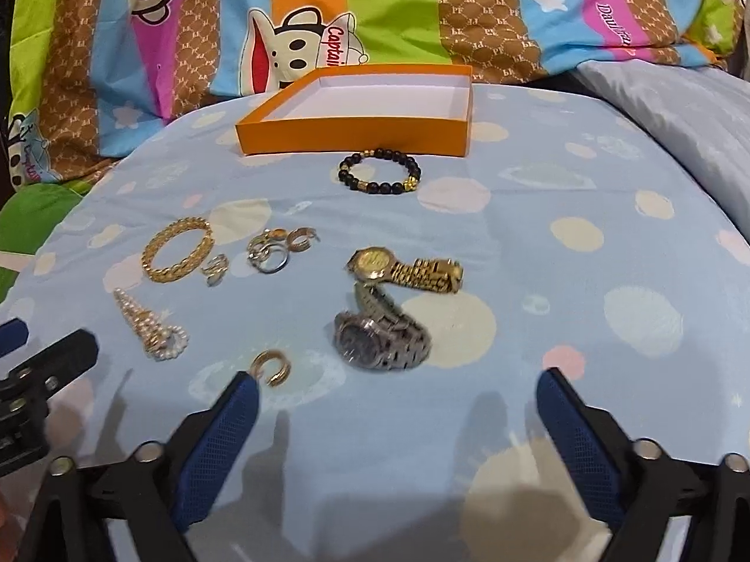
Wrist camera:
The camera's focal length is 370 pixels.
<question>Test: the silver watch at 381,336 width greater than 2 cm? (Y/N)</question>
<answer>Y.</answer>
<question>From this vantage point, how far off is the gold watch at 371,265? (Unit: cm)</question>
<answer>18.8 cm.</answer>
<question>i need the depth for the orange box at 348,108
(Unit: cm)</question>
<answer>37.5 cm.</answer>
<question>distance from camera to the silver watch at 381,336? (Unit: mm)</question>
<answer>144 mm.</answer>
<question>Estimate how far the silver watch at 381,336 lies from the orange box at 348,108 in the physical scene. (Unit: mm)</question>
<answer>318 mm.</answer>
